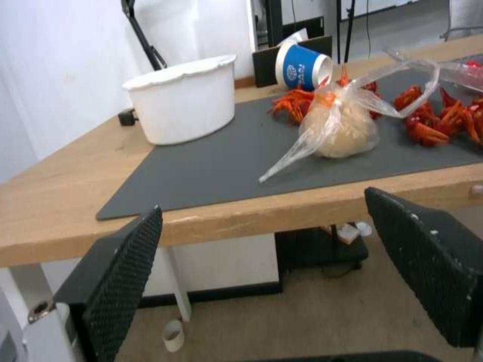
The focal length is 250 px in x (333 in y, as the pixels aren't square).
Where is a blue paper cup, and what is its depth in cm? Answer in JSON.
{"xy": [301, 67], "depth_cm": 55.6}
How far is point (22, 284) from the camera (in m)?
0.384
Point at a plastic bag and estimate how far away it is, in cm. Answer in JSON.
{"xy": [337, 128], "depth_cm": 26.2}
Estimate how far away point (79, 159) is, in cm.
50.6
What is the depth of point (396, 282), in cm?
109.9
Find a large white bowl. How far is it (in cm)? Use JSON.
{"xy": [183, 102], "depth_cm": 41.3}
